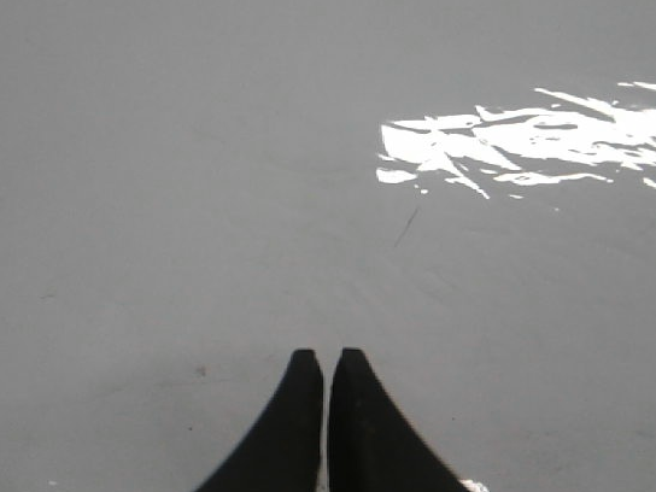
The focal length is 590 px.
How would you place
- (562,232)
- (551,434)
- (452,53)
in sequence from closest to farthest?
1. (551,434)
2. (562,232)
3. (452,53)

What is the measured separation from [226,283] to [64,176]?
7.4 centimetres

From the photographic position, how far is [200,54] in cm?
23.2

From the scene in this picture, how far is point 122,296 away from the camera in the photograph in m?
0.202

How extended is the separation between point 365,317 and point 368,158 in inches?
2.33

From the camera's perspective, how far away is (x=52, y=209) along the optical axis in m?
0.214

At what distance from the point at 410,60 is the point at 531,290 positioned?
0.326ft

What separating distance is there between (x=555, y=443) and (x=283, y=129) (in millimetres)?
138

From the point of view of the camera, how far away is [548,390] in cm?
18.4

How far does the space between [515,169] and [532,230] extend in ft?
0.082

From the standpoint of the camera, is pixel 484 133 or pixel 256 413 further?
pixel 484 133

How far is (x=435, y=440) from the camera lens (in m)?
0.182

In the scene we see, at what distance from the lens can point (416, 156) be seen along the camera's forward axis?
0.216m

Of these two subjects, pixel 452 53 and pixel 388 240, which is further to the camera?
pixel 452 53

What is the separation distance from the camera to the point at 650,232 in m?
0.202

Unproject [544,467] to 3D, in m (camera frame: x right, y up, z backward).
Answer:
(0.063, -0.064, -0.177)

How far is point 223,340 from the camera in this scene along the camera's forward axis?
0.640 ft

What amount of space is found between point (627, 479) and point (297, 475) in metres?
0.141

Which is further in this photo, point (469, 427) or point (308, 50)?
point (308, 50)

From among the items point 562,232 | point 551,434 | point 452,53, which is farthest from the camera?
point 452,53

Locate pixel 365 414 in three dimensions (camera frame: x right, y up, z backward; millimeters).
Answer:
(6, -25, -89)

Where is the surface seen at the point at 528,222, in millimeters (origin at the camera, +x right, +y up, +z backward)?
(69, 8, -204)

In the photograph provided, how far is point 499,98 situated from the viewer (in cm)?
22.4
